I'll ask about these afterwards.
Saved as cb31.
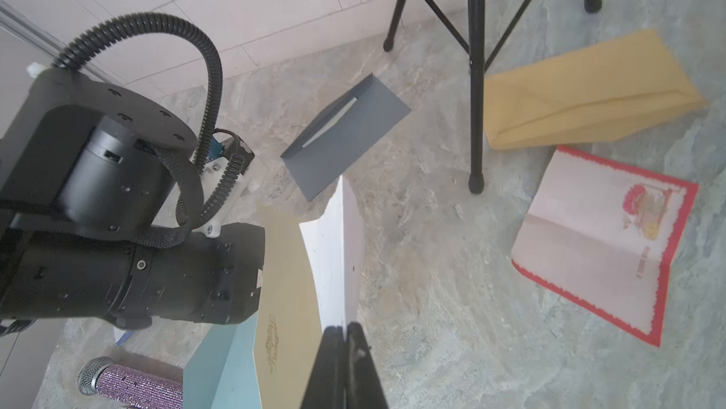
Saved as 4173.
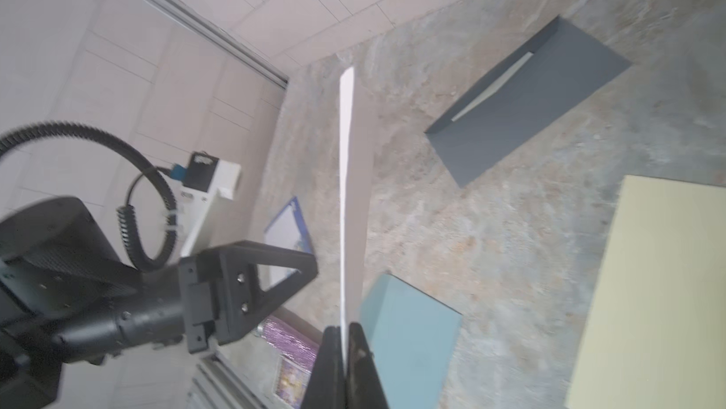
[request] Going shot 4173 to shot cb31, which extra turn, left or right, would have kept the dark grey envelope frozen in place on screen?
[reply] left
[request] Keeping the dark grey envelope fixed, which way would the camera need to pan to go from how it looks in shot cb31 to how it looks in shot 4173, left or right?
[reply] left
